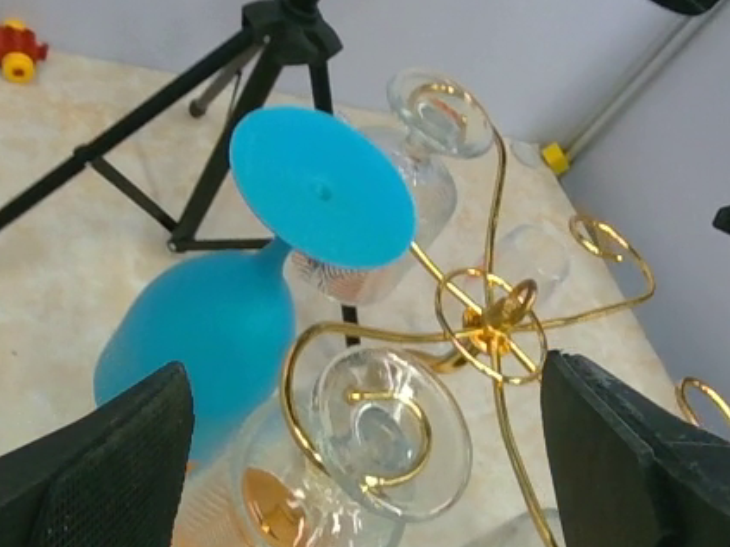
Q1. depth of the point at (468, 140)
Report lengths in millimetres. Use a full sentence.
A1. The camera sees the point at (468, 140) at a depth of 343 millimetres.

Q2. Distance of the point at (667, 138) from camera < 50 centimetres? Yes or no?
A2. no

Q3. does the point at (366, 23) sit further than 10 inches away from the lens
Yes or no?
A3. yes

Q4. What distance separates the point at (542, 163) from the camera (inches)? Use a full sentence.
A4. Seen from the camera, the point at (542, 163) lies at a depth of 43.5 inches.

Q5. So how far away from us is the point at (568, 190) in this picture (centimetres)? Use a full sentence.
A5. Measured from the camera, the point at (568, 190) is 117.1 centimetres away.

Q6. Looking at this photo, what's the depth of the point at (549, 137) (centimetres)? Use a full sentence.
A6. Relative to the camera, the point at (549, 137) sits at a depth of 112.9 centimetres.

